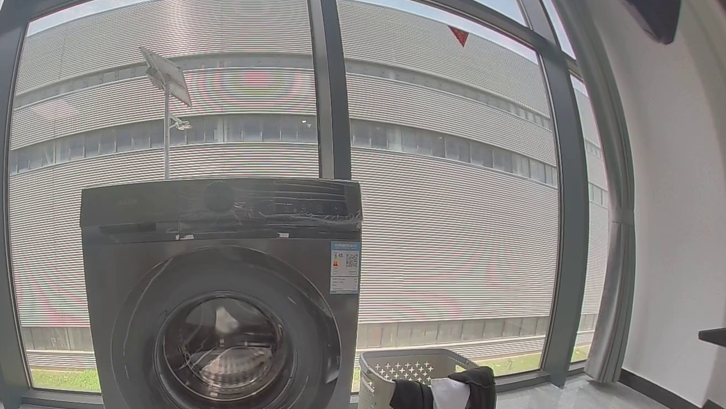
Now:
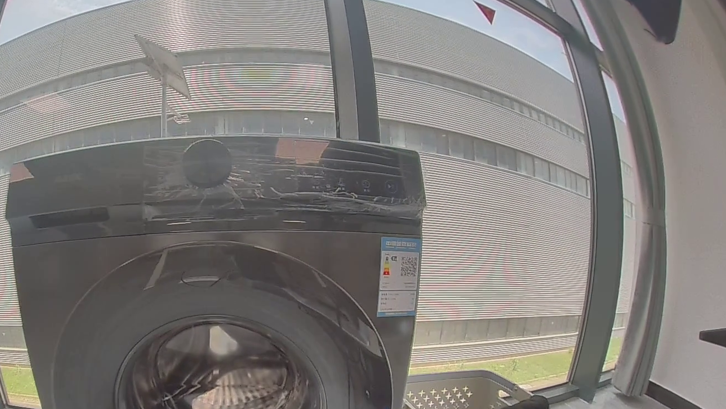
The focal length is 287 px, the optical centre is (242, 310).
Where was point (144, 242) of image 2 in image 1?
[178, 246]
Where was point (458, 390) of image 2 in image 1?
[420, 365]
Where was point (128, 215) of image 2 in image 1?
[169, 228]
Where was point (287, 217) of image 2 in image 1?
[269, 230]
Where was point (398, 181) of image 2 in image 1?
[342, 204]
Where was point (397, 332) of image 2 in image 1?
[346, 306]
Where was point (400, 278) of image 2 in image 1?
[345, 268]
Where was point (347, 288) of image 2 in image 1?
[308, 276]
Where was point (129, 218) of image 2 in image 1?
[169, 230]
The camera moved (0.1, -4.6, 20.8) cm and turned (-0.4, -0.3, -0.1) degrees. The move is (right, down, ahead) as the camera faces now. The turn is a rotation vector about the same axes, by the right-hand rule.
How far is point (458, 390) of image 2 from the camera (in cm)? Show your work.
Same point in image 1: (420, 365)
Lens distortion: too large to triangulate
Depth by eye ≈ 72.1 cm
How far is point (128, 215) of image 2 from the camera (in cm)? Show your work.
Same point in image 1: (169, 228)
Lens distortion: too large to triangulate
Depth by eye ≈ 32.9 cm
